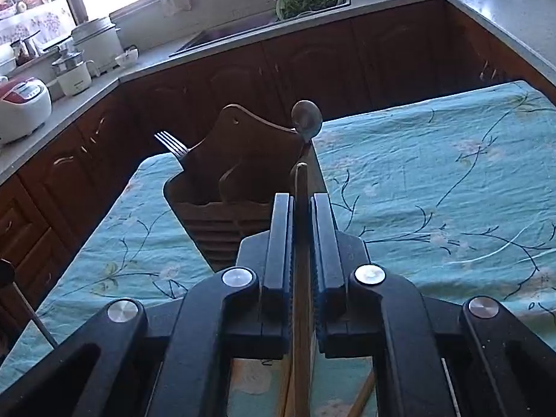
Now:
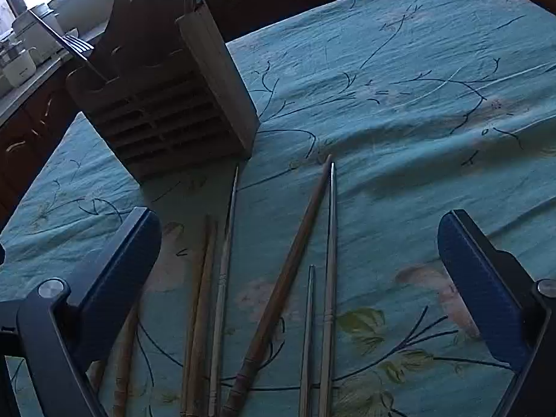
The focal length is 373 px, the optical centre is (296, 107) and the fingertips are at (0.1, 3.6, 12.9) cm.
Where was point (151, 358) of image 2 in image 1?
out of view
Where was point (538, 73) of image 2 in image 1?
out of view
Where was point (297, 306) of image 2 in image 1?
out of view
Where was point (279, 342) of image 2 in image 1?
out of view
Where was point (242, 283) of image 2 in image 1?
[322, 400]
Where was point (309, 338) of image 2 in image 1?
out of view
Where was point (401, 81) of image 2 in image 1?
[471, 233]
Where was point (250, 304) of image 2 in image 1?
out of view
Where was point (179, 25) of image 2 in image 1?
[294, 176]
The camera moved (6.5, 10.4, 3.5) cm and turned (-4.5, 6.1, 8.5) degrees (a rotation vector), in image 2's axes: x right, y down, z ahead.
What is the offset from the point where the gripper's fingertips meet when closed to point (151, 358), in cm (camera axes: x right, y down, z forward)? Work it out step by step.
Match in image 1: out of view, so can't triangulate
Depth ≈ 18.7 cm
Right of the camera ≈ -9.4 cm
Down from the camera ≈ 16.2 cm
From the fingertips = (right, down, depth) - fingertips = (-9.4, 16.2, 18.7) - (0.1, 3.6, 12.9) = (-9.5, 12.6, 5.8) cm
Between the fingers? no
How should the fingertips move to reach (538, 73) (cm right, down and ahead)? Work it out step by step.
Match in image 1: out of view, so can't triangulate
Depth ≈ 26.9 cm
Right of the camera ≈ 20.6 cm
Down from the camera ≈ -2.9 cm
From the fingertips = (right, down, depth) - fingertips = (20.6, -2.9, 26.9) - (0.1, 3.6, 12.9) = (20.5, -6.5, 14.0) cm
Between the fingers? no
